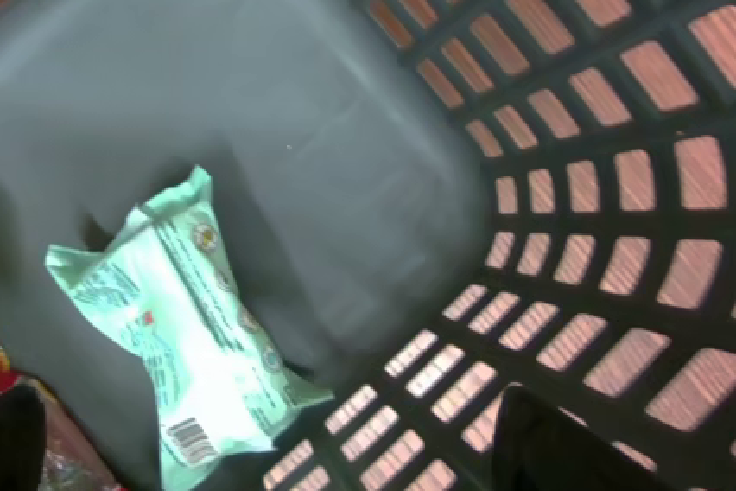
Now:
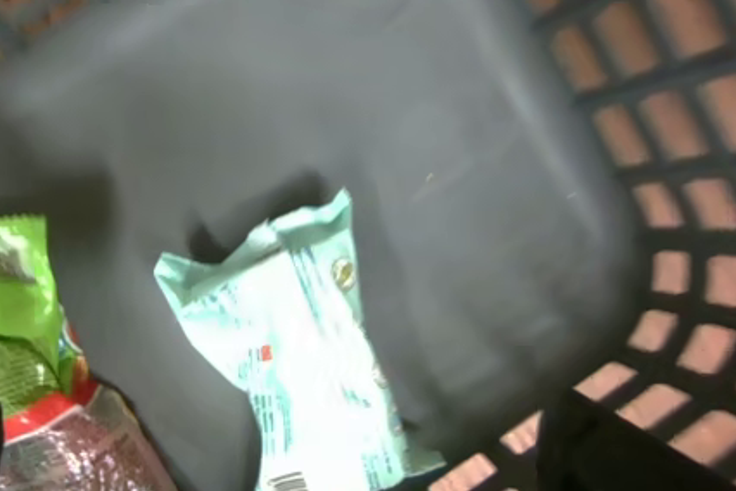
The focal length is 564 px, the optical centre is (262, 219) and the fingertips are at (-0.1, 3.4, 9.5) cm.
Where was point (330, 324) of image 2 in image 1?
[198, 284]
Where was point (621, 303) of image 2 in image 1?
[478, 232]
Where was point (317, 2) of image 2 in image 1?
[163, 8]
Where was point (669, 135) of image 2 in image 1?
[466, 76]
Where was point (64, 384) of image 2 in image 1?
out of view
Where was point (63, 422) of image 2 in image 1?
out of view
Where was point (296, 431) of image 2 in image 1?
[182, 382]
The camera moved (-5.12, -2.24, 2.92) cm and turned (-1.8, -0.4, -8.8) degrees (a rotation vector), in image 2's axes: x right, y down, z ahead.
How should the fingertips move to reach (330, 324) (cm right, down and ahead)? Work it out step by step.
Same point in image 1: (198, 284)
Lens distortion: small
Corrected for the turn = (198, 284) rotated by (1.8, 0.4, 8.8) degrees = (194, 256)
Shift in x = 194 - 330 = -136 px
Pixels from centre = 194 - 262 = -68 px
Depth = (focal length * move right - pixels from centre * move ahead) / shift = (564 * (-5.12) - (-68) * 2.92) / (-136) = (-2887.68 - (-198.56)) / (-136) = -2689.12 / (-136) = 19.8 cm
Right of the camera = (x - centre x) * depth / focal length = (330 - 262) * 19.8 / 564 = 2.4 cm
Down from the camera = (y - centre y) * depth / focal length = (324 - 219) * 19.8 / 564 = 3.7 cm
From the fingertips = (right, down, depth) - fingertips = (2.4, 3.7, 19.8) - (-0.1, 3.4, 9.5) = (2.5, 0.3, 10.3) cm
If I closed now, would that point be between the fingertips? no
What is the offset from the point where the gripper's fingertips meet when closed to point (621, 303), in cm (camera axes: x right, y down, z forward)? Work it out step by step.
Same point in image 1: (478, 232)
Lens distortion: small
Corrected for the turn = (478, 232) rotated by (1.8, 0.4, 8.8) degrees = (479, 248)
Shift in x = 479 - 621 = -142 px
Pixels from centre = 479 - 262 = 217 px
Depth = (focal length * move right - pixels from centre * move ahead) / shift = (564 * (-5.12) - 217 * 2.92) / (-142) = (-2887.68 - 633.64) / (-142) = -3521.32 / (-142) = 24.8 cm
Right of the camera ~ 16.0 cm
Down from the camera ~ 3.8 cm
From the fingertips = (right, down, depth) - fingertips = (16.0, 3.8, 24.8) - (-0.1, 3.4, 9.5) = (16.1, 0.4, 15.3) cm
If I closed now, would that point be between the fingertips? no
